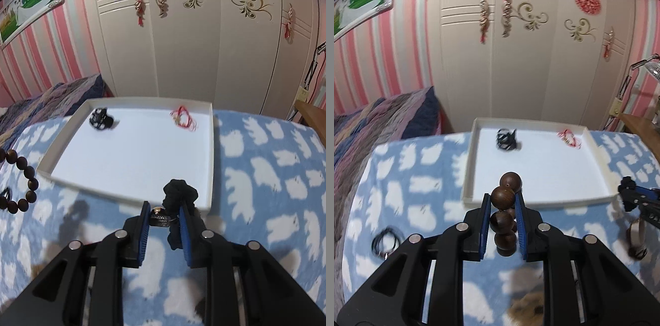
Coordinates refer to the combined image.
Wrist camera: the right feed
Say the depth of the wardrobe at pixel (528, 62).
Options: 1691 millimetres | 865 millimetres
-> 865 millimetres
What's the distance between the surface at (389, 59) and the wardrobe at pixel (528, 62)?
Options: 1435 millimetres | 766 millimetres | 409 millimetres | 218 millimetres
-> 1435 millimetres
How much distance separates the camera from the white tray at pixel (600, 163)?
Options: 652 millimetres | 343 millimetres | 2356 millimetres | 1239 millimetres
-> 343 millimetres
